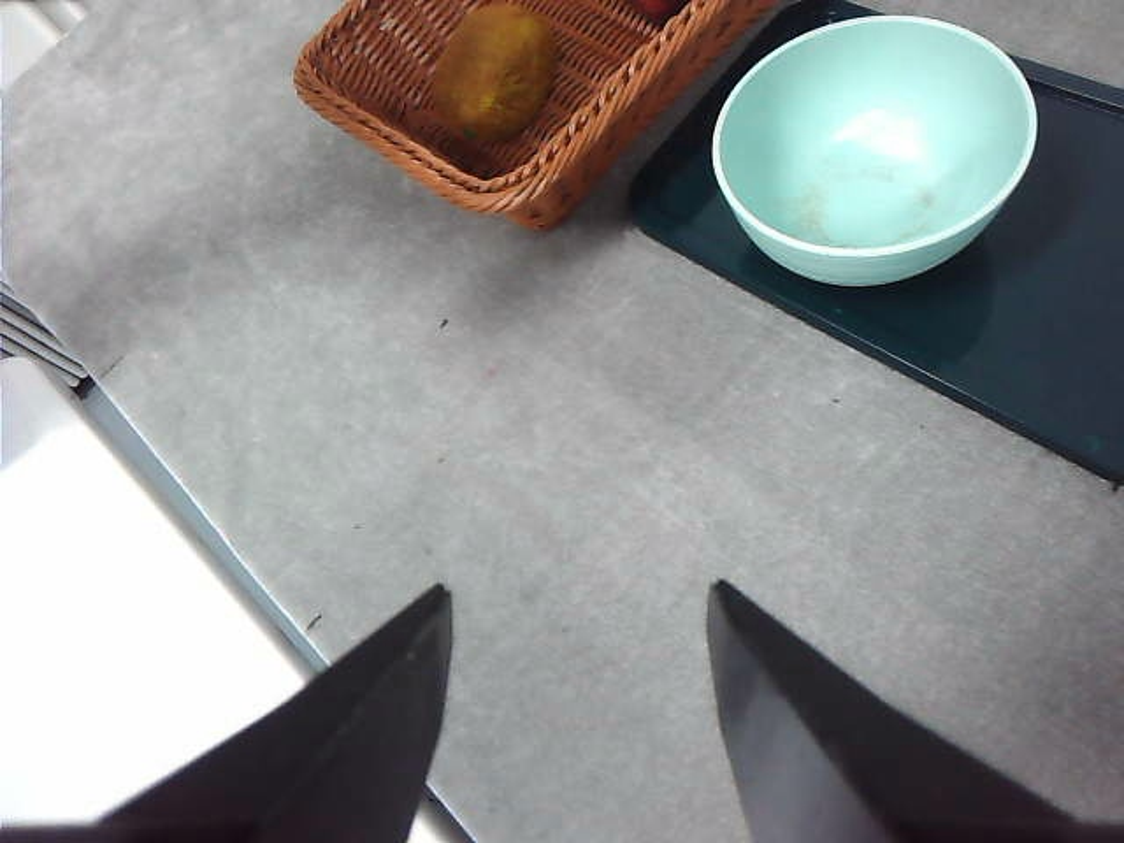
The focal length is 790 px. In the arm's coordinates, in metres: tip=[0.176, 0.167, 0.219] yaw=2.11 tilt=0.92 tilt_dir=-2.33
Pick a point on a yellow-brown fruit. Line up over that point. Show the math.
Yellow-brown fruit: pixel (496, 67)
Going straight down, the gripper lands at: (748, 755)
Gap right in the image ≈ -0.087 m
Gap up in the image ≈ 0.316 m
Image right, in the arm's axes = (cos(yaw), sin(yaw)) = (cos(2.11), sin(2.11)) = (-0.513, 0.858)
Image up, in the arm's axes = (-sin(yaw), cos(yaw)) = (-0.858, -0.513)
Move = gap right · image right + gap up · image up = -0.087 · (-0.513, 0.858) + 0.316 · (-0.858, -0.513) = (-0.226, -0.237) m
New position = tip + move = (0.176, 0.167) + (-0.226, -0.237) = (-0.050, -0.070) m
Distance to move = √((-0.226)² + (-0.237)²) = 0.327 m
Lined up before the move (within 0.02 m)? 0.327 ≥ 0.02, so no
